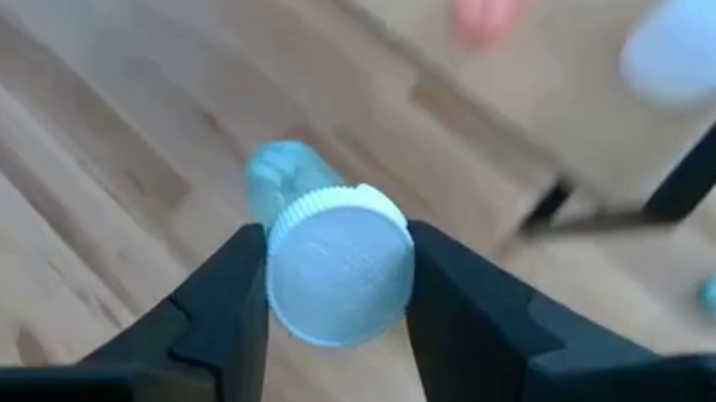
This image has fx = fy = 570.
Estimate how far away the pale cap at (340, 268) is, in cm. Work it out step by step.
Actual size ≈ 2.7 cm
Opposite edges: (340, 187), (340, 346)
Apparent size = 346 - 187 = 159 px
Depth = focal length · actual size / apparent size = 570 · 2.7 / 159 = 9.7 cm
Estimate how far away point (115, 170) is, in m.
0.393
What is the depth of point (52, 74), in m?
0.415
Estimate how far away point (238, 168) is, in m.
0.380
